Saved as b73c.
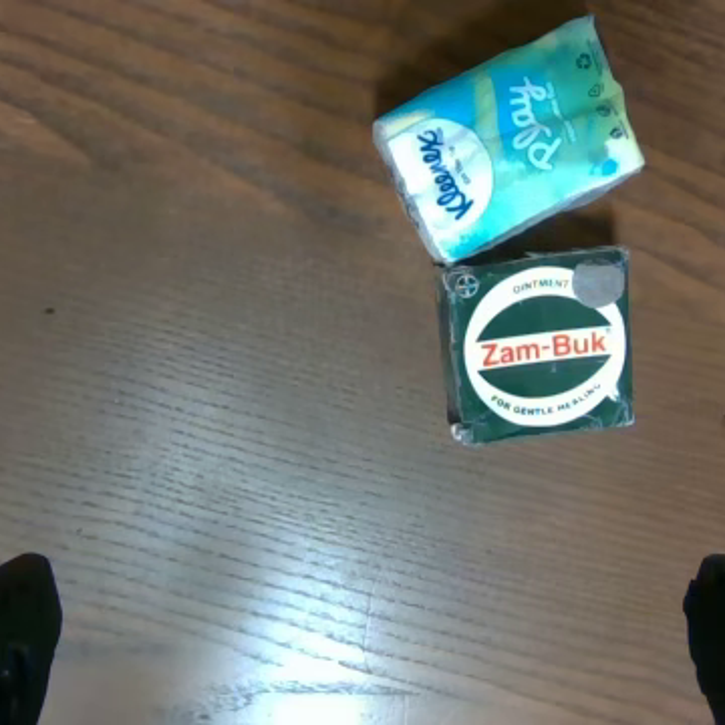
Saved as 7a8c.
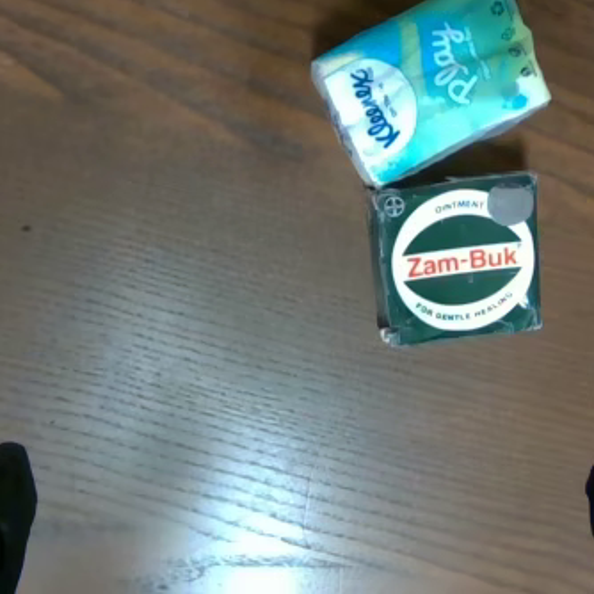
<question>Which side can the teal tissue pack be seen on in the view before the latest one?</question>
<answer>Right</answer>
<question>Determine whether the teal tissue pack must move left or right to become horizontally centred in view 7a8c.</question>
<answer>Left</answer>
